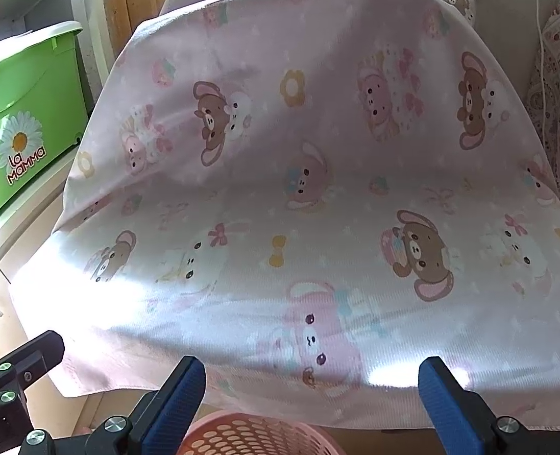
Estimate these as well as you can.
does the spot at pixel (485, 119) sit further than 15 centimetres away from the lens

yes

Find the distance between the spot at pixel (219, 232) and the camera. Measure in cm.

27.0 centimetres

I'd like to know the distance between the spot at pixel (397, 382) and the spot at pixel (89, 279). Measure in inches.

10.4 inches

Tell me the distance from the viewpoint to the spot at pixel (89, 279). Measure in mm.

248 millimetres

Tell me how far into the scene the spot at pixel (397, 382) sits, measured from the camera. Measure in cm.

14.3 centimetres

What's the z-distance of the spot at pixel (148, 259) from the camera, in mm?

255 millimetres

